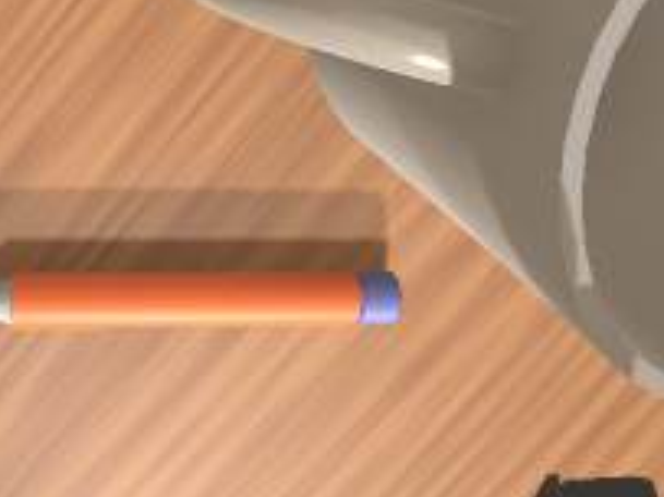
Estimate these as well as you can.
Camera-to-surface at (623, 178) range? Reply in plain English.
Close to 202 millimetres.

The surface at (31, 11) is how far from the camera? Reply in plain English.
Looks like 192 millimetres.

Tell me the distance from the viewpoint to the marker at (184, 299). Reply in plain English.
Depth: 212 millimetres.

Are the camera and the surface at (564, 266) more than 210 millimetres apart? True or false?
false

